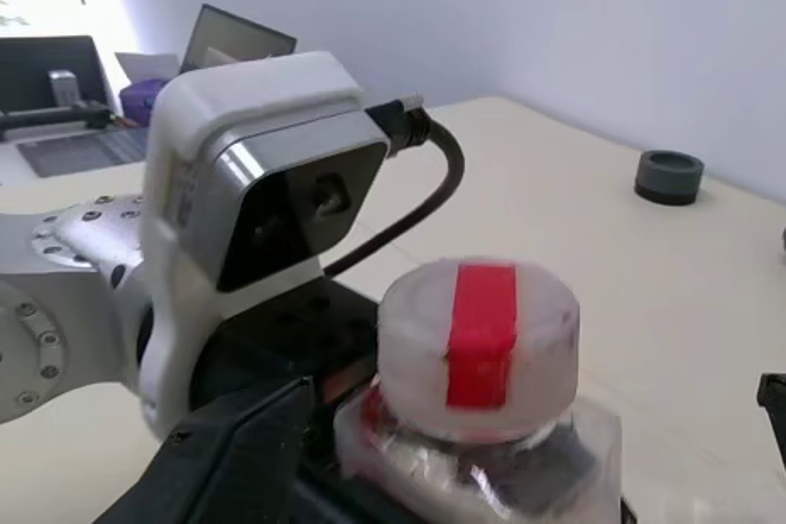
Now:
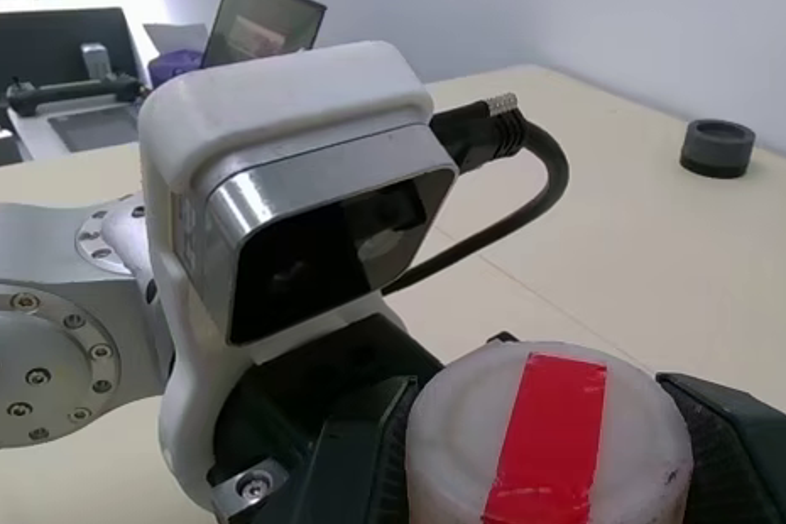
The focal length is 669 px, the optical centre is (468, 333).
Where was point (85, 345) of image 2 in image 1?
[35, 332]
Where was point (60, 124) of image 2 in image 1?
[28, 150]
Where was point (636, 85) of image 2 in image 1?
[593, 118]
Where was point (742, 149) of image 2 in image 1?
[692, 178]
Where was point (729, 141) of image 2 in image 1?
[679, 170]
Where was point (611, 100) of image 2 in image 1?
[569, 132]
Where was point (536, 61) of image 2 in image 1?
[499, 94]
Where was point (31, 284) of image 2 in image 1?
out of view
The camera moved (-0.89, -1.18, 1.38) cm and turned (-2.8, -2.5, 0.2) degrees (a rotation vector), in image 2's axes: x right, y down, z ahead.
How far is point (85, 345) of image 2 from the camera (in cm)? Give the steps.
In image 1: (35, 332)
Lens distortion: small
With the camera's turn undone = (35, 332) rotated by (2.8, 2.5, -0.2) degrees = (75, 301)
Shift in y = 301 - 345 = -44 px
Pixels from centre = 301 - 333 = -32 px
Depth = (focal length * move down - pixels from centre * move ahead) / shift = (669 * (-1.18) - (-32) * 1.38) / (-44) = (-789.42 - (-44.16)) / (-44) = -745.26 / (-44) = 16.9 cm
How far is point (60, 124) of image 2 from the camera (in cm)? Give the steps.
In image 1: (28, 150)
Lens distortion: small
With the camera's turn undone = (28, 150) rotated by (2.8, 2.5, -0.2) degrees = (62, 121)
Shift in y = 121 - 124 = -3 px, too small to triangulate
Depth: about 100.5 cm
